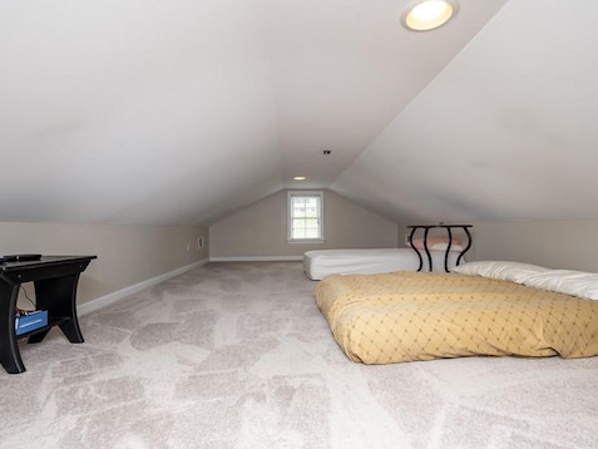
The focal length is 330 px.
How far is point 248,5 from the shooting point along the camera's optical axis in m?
1.34

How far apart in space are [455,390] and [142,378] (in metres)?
1.48

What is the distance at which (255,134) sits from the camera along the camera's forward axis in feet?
9.80

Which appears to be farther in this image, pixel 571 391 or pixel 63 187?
pixel 63 187

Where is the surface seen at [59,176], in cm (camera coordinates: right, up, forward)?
(-141, 29, 202)

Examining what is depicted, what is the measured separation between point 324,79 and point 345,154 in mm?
2002

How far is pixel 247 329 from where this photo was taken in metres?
2.44

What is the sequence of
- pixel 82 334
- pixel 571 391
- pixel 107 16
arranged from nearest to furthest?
pixel 107 16 → pixel 571 391 → pixel 82 334

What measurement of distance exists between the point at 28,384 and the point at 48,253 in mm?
1300

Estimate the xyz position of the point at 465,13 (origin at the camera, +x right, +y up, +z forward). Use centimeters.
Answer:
(72, 90, 137)

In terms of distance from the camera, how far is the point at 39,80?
1300 mm

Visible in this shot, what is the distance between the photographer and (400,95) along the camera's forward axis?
226cm

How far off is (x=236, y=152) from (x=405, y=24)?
210 cm

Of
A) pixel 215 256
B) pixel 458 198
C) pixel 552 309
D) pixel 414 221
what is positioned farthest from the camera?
pixel 215 256

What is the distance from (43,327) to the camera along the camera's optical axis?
2014 mm

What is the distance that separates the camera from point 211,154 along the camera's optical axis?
299 centimetres

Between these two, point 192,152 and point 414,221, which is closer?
point 192,152

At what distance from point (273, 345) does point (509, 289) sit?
1.82 metres

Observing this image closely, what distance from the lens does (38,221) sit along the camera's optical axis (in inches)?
98.3

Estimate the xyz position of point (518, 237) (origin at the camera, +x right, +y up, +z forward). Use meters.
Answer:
(2.42, -0.15, 3.52)

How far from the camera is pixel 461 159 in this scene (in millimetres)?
2753

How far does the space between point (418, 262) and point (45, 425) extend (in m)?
4.24
